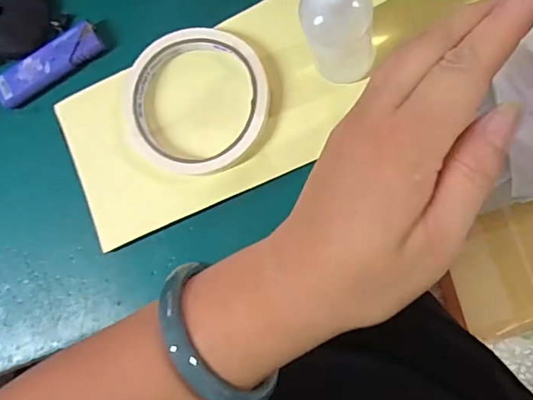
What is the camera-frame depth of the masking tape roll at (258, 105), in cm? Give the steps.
Edge pixels: (196, 27), (196, 175)
Physical span across the view ≈ 9.4 cm
Span in the image = 175 − 27 = 148 px
Focal length ≈ 470 px
Depth = focal length × physical span ÷ span in the image = 470 × 9.4 ÷ 148 = 29.9 cm
